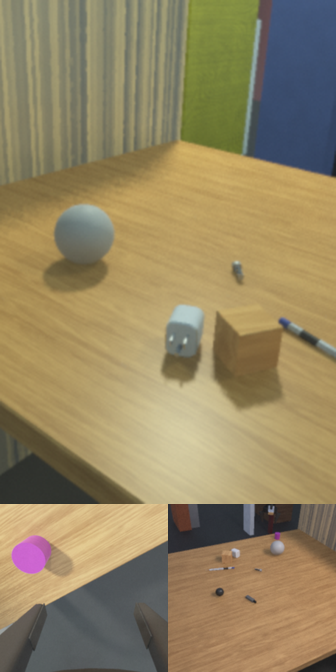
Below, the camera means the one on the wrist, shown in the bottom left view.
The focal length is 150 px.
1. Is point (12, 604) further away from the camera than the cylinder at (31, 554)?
Yes
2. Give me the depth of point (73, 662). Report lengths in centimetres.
I'd estimate 128.9 centimetres.
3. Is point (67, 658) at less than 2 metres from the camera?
Yes
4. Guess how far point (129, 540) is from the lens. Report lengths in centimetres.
Roughly 16.4 centimetres.
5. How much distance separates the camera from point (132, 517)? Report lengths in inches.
Approximately 6.0 inches.
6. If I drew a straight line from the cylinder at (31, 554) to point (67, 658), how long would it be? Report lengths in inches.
Roughly 50.7 inches.
